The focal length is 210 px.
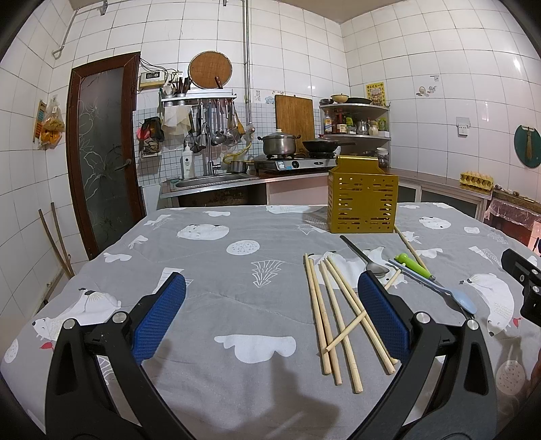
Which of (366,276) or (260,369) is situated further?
(260,369)

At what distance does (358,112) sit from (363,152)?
0.461m

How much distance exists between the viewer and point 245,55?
4.738ft

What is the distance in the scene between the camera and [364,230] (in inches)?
16.75

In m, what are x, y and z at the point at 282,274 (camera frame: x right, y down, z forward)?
(0.018, 0.086, 0.299)

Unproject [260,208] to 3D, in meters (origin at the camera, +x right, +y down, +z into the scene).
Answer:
(-0.029, -0.021, 0.608)

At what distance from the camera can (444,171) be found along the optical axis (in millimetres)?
1375

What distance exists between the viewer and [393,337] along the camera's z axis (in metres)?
0.062

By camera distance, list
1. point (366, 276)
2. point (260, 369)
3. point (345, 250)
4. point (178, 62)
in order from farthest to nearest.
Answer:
point (178, 62), point (345, 250), point (260, 369), point (366, 276)

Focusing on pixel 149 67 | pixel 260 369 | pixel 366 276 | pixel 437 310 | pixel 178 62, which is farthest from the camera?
pixel 178 62

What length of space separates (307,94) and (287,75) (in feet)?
0.913

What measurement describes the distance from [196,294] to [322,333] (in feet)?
0.545

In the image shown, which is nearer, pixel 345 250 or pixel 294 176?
pixel 345 250

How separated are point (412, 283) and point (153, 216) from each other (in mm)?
646

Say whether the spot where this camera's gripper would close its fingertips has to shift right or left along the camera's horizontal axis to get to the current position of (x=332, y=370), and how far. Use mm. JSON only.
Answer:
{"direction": "right", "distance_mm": 54}

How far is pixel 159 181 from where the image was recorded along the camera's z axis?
4.724ft

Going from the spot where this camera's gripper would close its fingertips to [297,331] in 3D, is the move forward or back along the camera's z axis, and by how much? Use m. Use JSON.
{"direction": "forward", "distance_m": 0.062}

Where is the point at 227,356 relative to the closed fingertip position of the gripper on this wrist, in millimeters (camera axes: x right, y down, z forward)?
(-40, 98, 31)

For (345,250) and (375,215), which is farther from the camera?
(375,215)

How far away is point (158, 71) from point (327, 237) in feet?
5.471

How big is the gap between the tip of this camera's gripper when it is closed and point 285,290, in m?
0.147

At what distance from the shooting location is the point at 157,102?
1.256 metres

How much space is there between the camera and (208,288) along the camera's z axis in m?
0.267

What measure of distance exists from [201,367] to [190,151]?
152.6 centimetres

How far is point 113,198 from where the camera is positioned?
130.6cm

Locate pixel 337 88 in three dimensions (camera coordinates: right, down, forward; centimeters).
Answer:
(77.3, -146.5, 199.7)

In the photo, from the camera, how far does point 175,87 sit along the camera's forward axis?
4.050 feet
